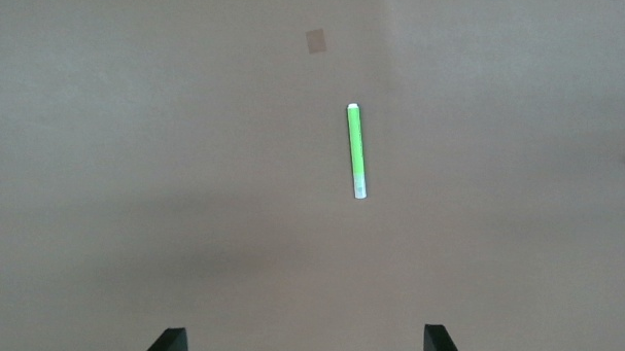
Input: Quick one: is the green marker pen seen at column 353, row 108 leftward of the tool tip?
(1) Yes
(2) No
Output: (2)
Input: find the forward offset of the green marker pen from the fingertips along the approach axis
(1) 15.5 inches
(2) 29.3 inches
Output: (1)
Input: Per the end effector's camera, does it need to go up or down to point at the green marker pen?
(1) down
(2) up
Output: (2)
